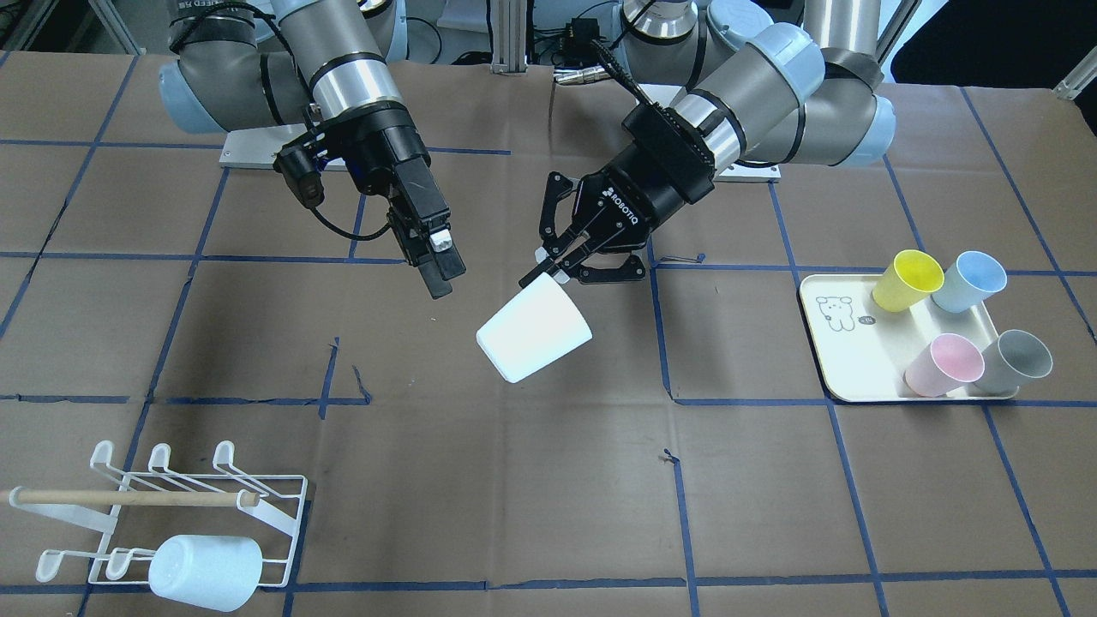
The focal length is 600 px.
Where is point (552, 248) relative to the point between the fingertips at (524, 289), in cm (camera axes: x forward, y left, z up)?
-1.0, -2.5, 3.6
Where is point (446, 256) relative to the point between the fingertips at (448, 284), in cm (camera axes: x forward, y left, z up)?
-5.4, -0.8, 2.2
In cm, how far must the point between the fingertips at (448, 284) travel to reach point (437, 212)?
8.8
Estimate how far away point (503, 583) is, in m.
0.74
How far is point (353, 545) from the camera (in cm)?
74.8
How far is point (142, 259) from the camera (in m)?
0.94
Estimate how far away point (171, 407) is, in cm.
83.0
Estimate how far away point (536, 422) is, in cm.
83.7
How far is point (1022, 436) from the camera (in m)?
0.87
